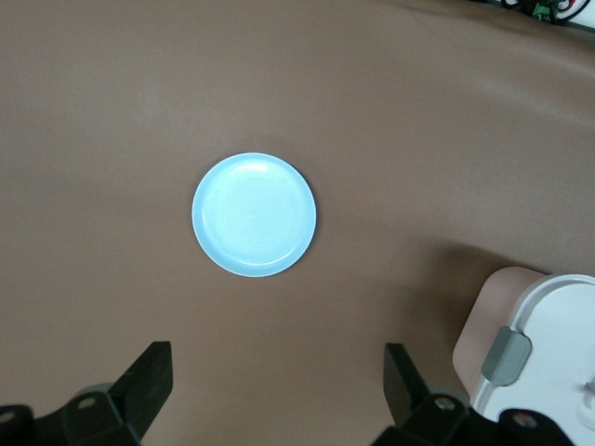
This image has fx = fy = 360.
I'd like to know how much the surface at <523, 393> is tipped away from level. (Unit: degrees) 2°
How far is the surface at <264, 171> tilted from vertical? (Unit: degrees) 83°
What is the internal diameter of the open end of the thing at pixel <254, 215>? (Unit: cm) 17.1 cm
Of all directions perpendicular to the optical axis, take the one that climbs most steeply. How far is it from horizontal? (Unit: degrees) 7°
